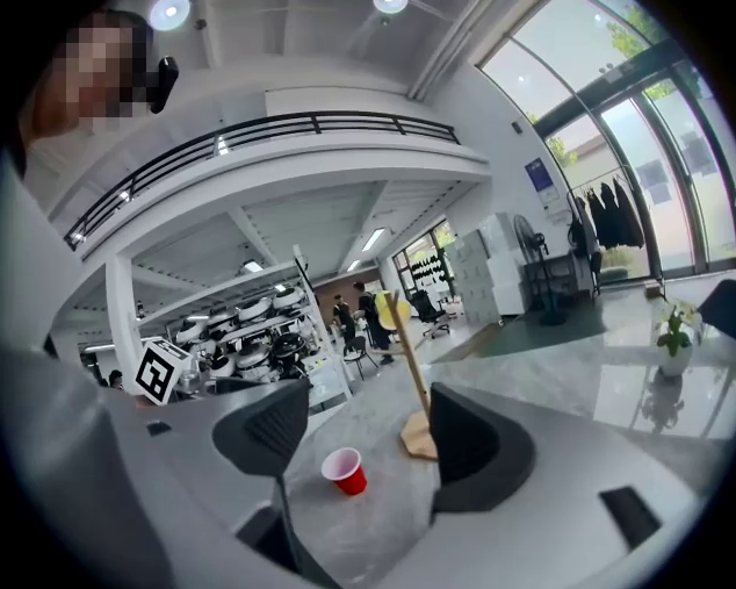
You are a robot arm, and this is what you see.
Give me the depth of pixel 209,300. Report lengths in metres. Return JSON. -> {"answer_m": 1.436}
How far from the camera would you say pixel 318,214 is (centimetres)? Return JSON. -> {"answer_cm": 268.6}
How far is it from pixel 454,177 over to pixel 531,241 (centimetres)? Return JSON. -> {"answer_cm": 145.2}
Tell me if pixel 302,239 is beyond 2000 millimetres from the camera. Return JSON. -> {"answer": true}
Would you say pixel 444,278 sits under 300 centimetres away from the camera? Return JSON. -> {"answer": false}
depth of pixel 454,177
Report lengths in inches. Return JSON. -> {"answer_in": 87.6}
